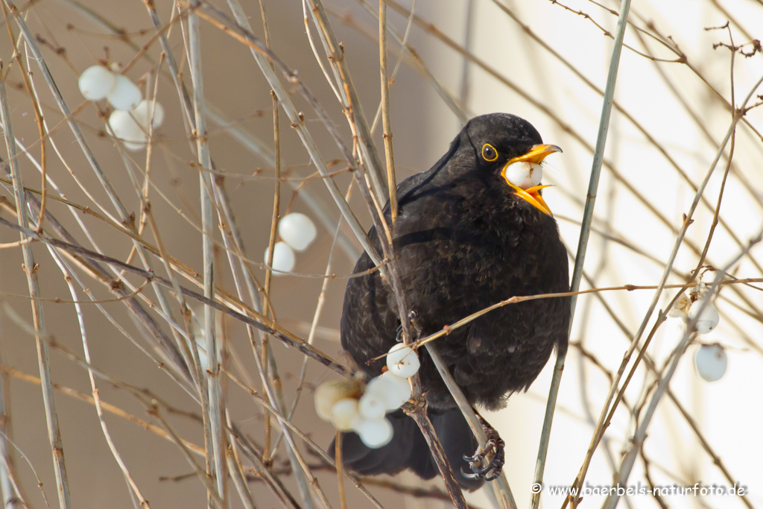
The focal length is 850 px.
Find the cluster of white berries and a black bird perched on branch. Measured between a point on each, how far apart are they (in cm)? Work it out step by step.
Cluster of white berries: pixel (369, 399), depth ~ 32.5 cm
Black bird perched on branch: pixel (457, 282), depth ~ 39.9 cm
Difference across the image ~ 5.9 cm
Depth difference = 39.9 - 32.5 = 7.4 cm
Total distance = sqrt(difference across the image**2 + depth difference**2) = sqrt(5.9**2 + 7.4**2) = 9.5 cm
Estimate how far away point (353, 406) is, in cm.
33.0
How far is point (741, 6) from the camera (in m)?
0.502
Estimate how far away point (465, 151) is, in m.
0.437
